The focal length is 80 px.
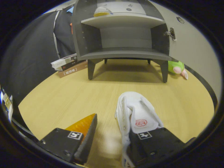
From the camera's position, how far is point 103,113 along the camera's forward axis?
0.173 metres

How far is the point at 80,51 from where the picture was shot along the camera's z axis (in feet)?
0.793

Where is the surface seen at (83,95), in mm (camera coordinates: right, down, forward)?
(-98, 45, 242)

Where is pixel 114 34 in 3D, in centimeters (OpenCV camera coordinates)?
(2.1, -37.8, 39.5)

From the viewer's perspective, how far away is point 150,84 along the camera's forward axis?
0.271m

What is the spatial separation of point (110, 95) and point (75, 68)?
0.349 m

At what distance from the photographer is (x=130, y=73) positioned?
37.2cm

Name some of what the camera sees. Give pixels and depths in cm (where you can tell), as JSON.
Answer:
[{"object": "open shoe cabinet", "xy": [125, 34], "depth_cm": 38.5}, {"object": "white shoe", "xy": [137, 111]}]

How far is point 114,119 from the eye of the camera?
154mm

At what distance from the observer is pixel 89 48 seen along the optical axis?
0.996 ft

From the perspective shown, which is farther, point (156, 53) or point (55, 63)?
point (55, 63)

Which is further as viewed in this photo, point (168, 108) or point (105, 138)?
point (168, 108)

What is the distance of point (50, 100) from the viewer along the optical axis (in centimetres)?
21.3

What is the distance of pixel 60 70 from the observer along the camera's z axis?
388 mm

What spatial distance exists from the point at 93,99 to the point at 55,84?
29.6cm

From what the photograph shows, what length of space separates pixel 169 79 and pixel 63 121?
0.467 meters

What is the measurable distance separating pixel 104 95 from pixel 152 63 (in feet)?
1.640

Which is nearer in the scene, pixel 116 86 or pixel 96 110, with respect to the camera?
pixel 96 110
